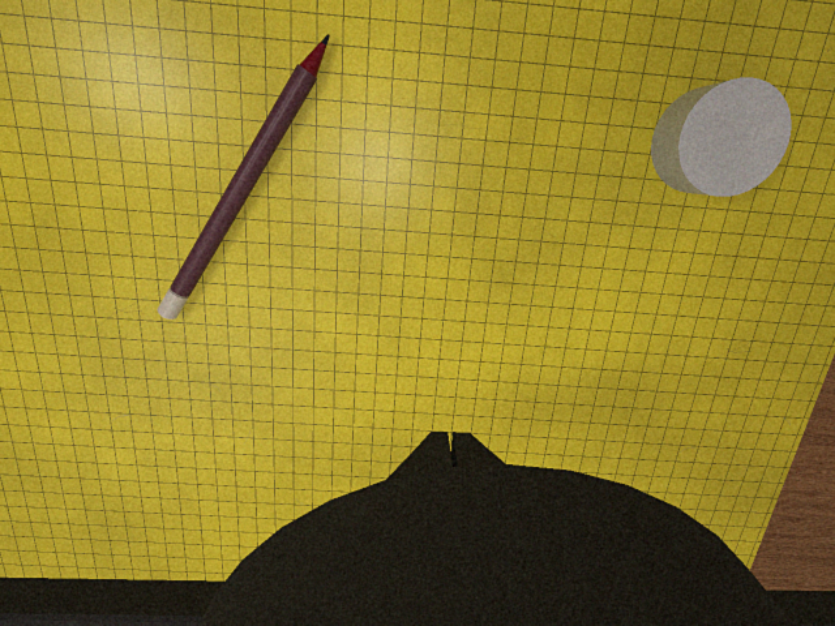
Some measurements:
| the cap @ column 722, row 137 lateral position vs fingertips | 10.5 cm right |
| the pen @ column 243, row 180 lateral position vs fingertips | 7.5 cm left |
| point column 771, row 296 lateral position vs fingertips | 15.5 cm right |
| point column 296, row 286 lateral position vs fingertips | 6.0 cm left |
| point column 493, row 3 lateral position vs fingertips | 2.2 cm right |
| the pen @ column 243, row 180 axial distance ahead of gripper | 9.9 cm |
